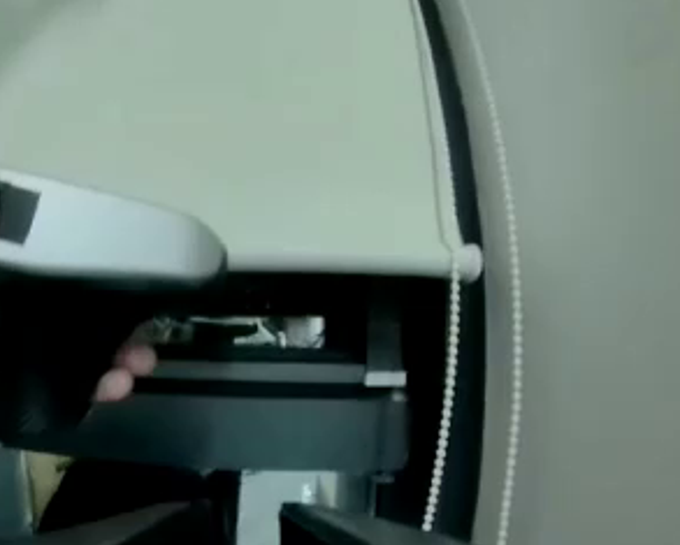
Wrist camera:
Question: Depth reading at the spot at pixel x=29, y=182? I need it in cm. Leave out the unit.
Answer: 8.3

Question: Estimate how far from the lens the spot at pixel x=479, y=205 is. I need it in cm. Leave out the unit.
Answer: 27.4

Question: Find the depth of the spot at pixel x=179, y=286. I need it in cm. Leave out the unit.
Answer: 11.5

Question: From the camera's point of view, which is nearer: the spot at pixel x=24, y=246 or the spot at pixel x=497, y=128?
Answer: spot at pixel x=24, y=246

